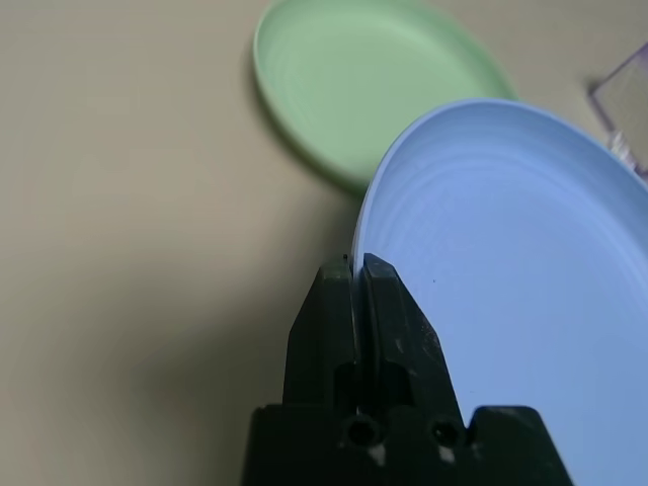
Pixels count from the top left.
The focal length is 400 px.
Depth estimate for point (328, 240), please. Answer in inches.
around 8.6 in
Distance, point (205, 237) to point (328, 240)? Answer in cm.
around 6.5 cm
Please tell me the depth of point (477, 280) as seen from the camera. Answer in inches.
around 6.5 in
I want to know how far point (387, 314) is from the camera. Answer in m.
around 0.091 m
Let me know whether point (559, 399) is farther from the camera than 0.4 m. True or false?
false
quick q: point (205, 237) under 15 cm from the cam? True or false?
false
